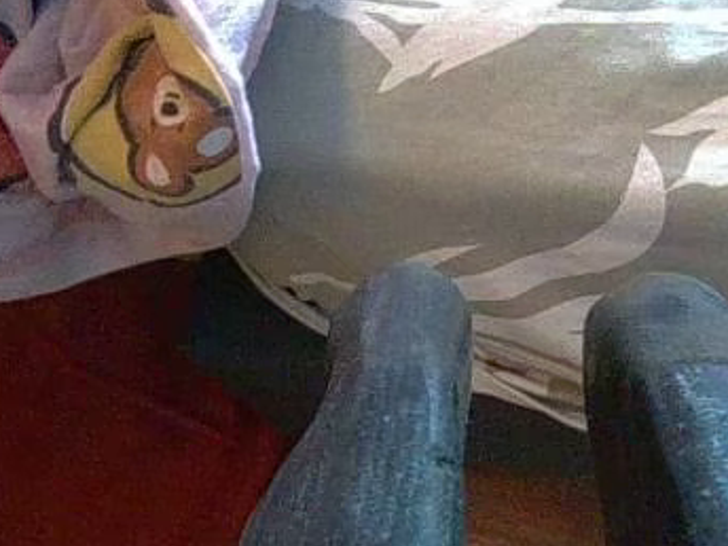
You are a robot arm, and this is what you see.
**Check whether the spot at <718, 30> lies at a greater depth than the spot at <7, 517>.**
No

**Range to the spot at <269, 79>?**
25.7 cm

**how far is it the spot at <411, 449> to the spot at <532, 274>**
21.9 cm

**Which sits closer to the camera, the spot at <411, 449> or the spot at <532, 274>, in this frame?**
The spot at <411, 449>

